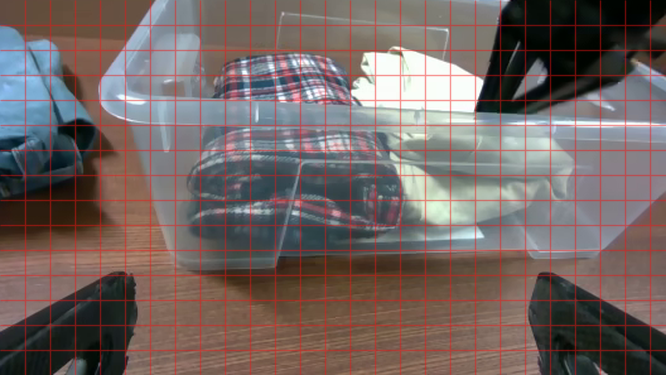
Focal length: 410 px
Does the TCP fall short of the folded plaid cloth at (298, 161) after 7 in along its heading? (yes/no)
No

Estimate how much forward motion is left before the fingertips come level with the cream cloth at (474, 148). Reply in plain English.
The cream cloth at (474, 148) is 5.4 in ahead.

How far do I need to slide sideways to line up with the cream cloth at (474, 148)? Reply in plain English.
From here, 3.1 in to the right.

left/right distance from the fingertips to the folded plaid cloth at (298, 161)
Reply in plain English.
Roughly 0.8 in to the left.

